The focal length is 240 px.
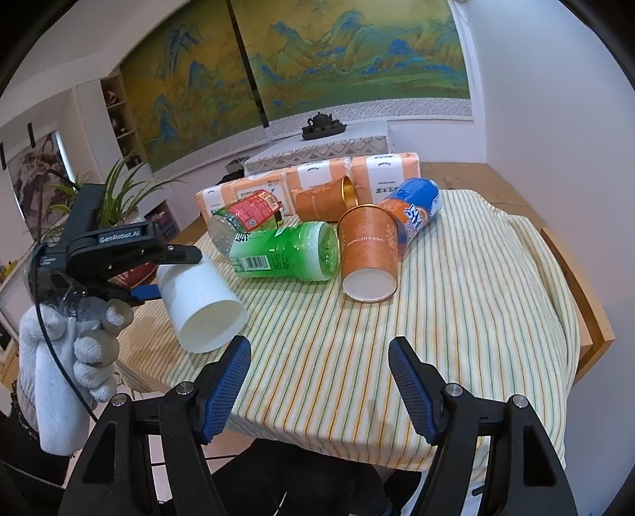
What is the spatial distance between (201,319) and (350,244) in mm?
156

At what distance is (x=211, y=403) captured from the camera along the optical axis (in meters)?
0.07

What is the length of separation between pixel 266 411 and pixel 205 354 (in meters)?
0.10

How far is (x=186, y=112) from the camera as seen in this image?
1.58m

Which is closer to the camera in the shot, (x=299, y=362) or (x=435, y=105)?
(x=299, y=362)

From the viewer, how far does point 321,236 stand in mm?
251

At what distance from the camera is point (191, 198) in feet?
7.28

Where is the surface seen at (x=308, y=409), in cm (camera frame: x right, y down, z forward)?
(-0.8, 10.6, 17.2)

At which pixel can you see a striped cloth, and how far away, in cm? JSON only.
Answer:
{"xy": [457, 302], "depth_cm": 21.3}

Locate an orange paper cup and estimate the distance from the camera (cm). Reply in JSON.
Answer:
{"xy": [369, 250], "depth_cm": 21.8}

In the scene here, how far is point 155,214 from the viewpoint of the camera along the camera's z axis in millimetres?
2291

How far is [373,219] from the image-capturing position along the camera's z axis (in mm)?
243

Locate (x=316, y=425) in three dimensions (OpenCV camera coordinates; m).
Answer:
(-0.002, 0.114, 0.161)

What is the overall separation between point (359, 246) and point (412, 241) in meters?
0.12

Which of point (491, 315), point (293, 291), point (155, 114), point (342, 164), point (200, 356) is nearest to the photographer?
point (491, 315)

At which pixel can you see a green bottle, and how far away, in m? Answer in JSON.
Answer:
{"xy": [286, 250], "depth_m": 0.256}

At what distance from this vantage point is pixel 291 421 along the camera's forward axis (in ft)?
0.55

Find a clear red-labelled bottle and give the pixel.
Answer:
[246, 218]

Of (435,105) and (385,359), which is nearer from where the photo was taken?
(385,359)

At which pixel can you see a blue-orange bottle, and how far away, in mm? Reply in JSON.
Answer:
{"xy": [417, 206], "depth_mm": 273}

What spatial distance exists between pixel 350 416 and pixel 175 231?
9.884 feet

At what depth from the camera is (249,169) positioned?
1135 millimetres
